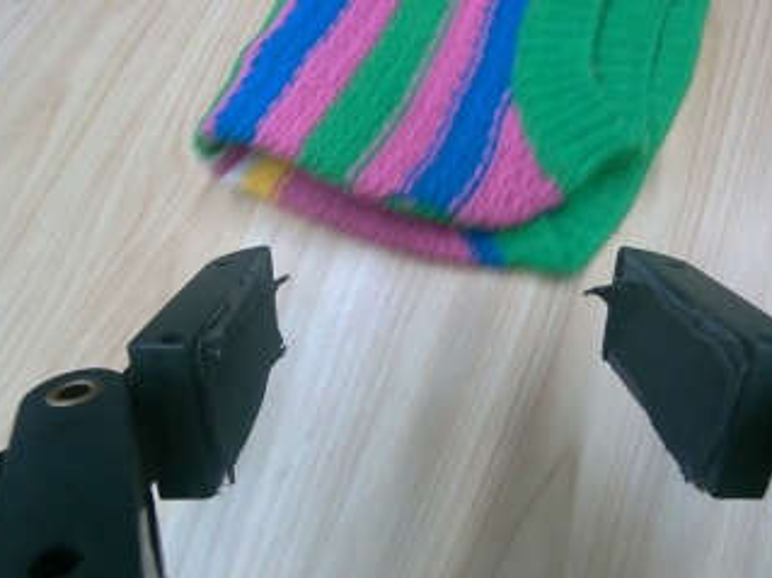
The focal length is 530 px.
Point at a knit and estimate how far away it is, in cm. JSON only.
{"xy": [444, 124], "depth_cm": 16.6}
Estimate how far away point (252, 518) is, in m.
0.136
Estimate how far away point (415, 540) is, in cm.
12.8
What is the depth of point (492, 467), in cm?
13.2
